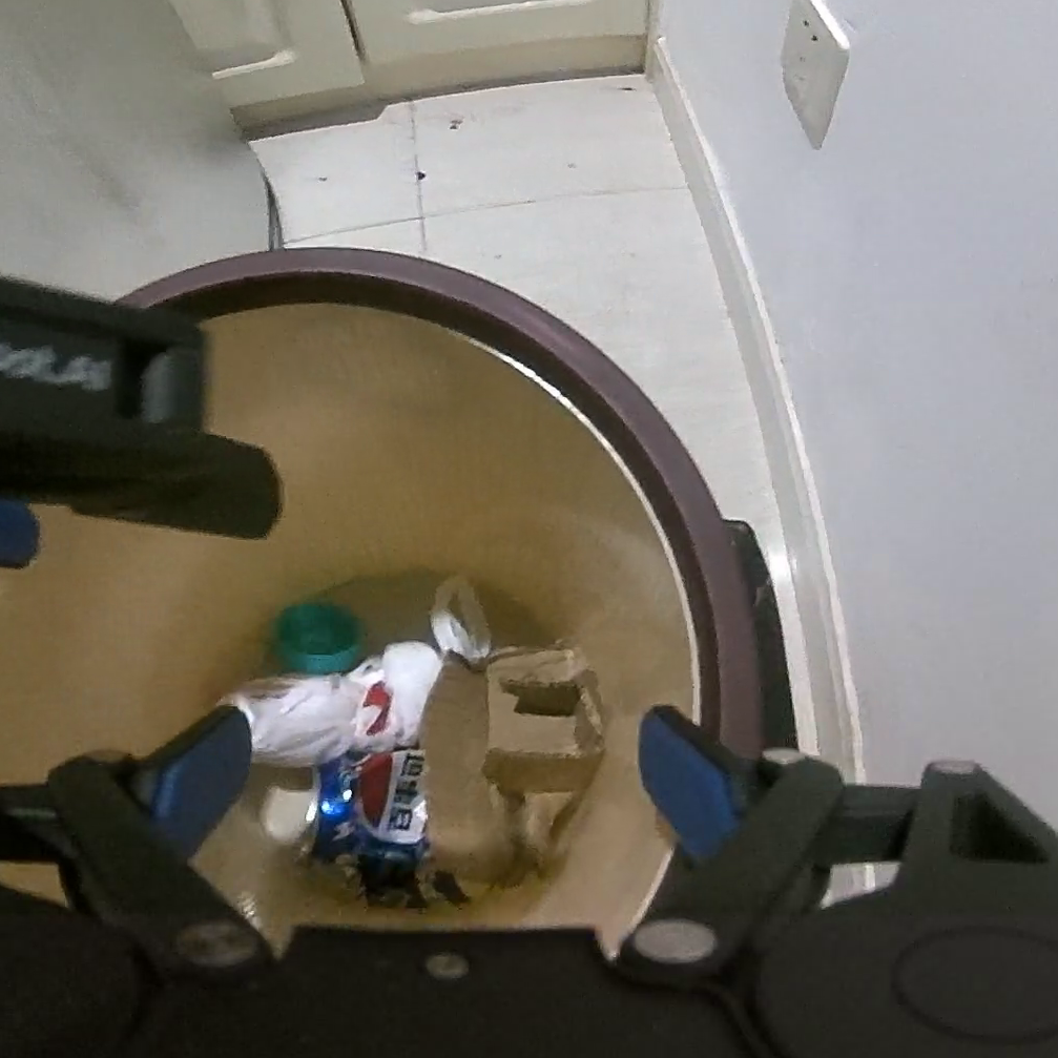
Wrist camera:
The teal lid seen at 314,634 and the blue can seen at 382,806 sit about 94 mm from each other.
Side to side, the width of the teal lid seen at 314,634 is about 49 mm.
Measured point to point, the socket seen at 817,61 and the crumpled white wrapper seen at 329,711 are 535 mm apart.
The socket seen at 817,61 lies at roughly 439 mm from the camera.
Relative to the camera, the blue can seen at 382,806 sits at a depth of 370 mm.
